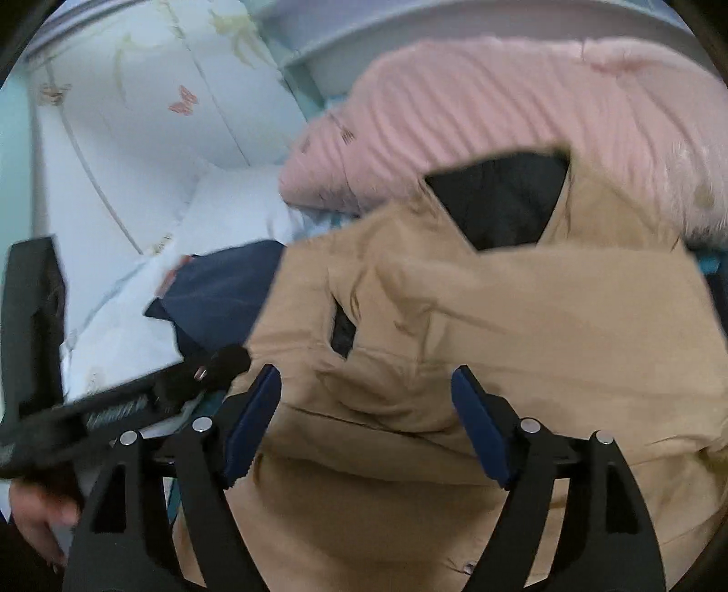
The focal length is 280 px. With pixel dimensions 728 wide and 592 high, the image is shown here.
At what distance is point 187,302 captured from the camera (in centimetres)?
32.4

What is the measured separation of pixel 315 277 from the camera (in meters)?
0.264

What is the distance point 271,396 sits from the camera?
0.327 feet

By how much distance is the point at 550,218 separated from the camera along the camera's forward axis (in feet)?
0.607

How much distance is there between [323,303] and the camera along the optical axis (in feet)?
0.780

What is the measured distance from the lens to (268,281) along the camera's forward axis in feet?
1.077

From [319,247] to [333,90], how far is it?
86.7 centimetres

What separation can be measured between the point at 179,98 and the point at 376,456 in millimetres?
828

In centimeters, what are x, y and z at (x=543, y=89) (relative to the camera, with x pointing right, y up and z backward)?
(19.6, 22.3, -19.0)

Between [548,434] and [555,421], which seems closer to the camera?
[548,434]

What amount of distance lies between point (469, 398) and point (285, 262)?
0.787 ft

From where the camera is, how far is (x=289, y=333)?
0.218 meters

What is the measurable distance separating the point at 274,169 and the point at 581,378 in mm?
579

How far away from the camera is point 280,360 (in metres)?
0.201

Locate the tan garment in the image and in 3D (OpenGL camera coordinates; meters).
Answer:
(500,318), at (0.100, -0.017, -0.185)

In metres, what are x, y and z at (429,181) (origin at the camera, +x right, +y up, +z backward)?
(0.072, 0.124, -0.280)

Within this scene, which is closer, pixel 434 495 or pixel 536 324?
pixel 434 495
